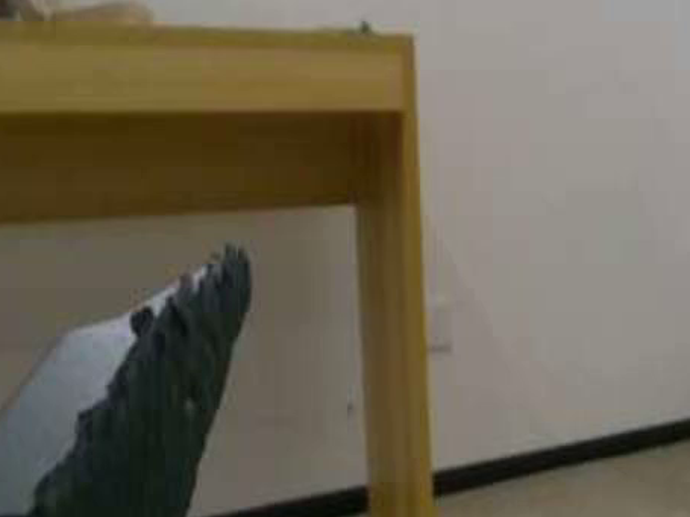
[INFO] more remote of point (439, 223) and point (67, 102): Point (439, 223)
[INFO] point (217, 188) depth: 1.64 meters
[INFO] point (470, 376) camera range: 1.81 meters
[INFO] point (443, 125) to point (439, 223) straight line: 0.18 meters
[INFO] dist point (217, 188) to point (490, 99): 0.66 meters
[INFO] camera range to point (443, 125): 1.78 meters
